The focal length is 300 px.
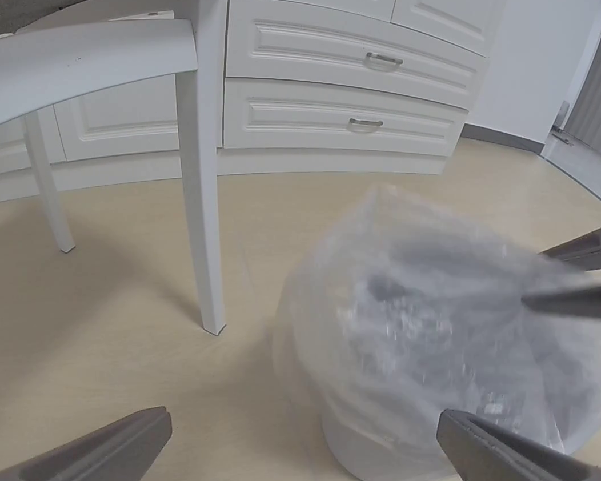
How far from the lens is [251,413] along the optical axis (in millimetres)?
329

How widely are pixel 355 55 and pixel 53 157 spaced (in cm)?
78.4

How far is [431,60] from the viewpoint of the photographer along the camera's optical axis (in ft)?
2.411

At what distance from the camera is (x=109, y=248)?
52.4 centimetres

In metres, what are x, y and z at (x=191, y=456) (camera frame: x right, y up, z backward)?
(-0.127, -0.247, -0.276)

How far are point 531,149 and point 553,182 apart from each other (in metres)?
0.659

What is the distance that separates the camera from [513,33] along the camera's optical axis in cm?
127.4

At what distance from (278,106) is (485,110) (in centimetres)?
153.6

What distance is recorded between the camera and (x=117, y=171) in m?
0.687

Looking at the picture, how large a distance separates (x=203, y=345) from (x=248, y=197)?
0.423 metres

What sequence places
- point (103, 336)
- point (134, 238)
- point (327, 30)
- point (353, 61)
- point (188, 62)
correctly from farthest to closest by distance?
point (353, 61), point (327, 30), point (134, 238), point (103, 336), point (188, 62)

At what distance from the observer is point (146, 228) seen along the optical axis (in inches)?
23.01

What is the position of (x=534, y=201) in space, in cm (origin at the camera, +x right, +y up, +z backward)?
(101.5, 18.9, -108.3)

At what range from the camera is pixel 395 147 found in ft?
2.987

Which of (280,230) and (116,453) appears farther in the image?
(280,230)

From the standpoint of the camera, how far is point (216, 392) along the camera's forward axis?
0.345 meters

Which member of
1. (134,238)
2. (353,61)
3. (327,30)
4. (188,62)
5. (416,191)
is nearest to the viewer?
(188,62)

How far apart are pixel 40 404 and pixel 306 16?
34.02 inches

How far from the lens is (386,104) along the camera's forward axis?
2.622 ft

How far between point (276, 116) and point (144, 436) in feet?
2.520

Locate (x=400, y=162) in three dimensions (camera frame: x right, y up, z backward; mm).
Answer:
(334, 266, -961)

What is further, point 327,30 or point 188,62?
point 327,30

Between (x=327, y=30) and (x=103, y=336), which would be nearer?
(x=103, y=336)
